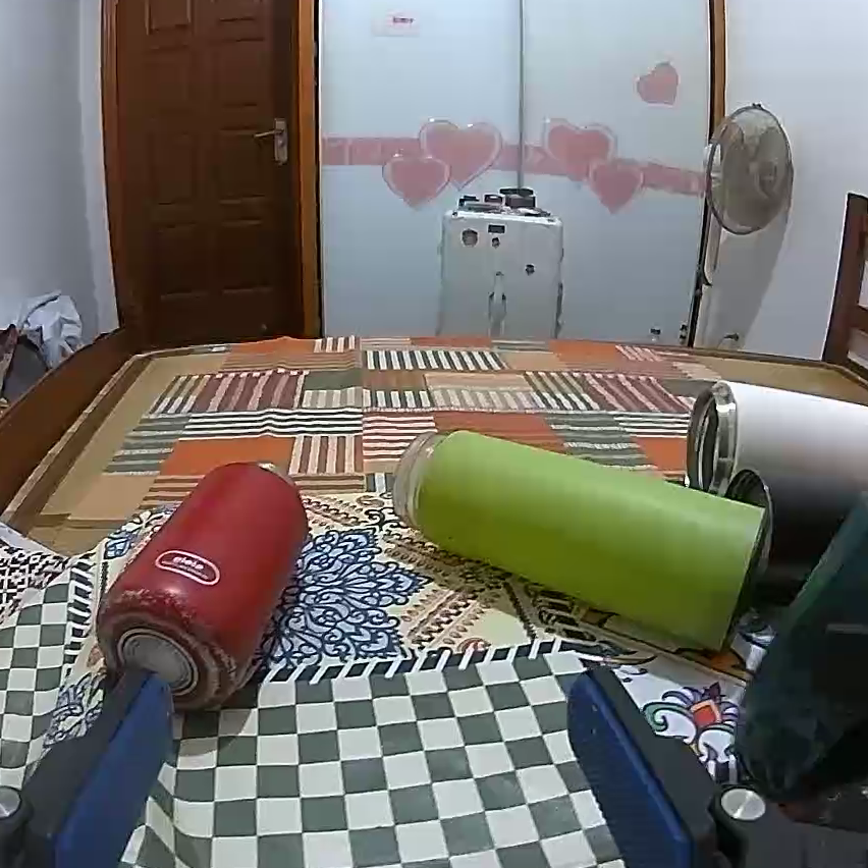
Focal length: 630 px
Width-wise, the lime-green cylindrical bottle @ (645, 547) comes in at 6 cm.
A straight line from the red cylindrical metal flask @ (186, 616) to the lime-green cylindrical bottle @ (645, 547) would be 18 cm long.
